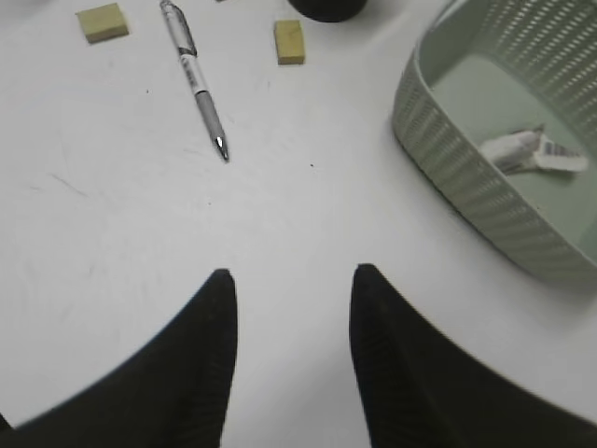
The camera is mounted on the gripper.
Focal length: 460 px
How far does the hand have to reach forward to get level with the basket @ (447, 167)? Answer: about 7.7 inches
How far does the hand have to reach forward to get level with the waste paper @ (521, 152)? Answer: about 9.0 inches
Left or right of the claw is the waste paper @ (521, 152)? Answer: right
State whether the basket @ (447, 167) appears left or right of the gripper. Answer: right
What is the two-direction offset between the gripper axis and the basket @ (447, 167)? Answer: right by 4.2 inches, then down by 1.3 inches
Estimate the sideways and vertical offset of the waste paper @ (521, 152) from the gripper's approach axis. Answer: right by 6.9 inches, then down by 1.3 inches
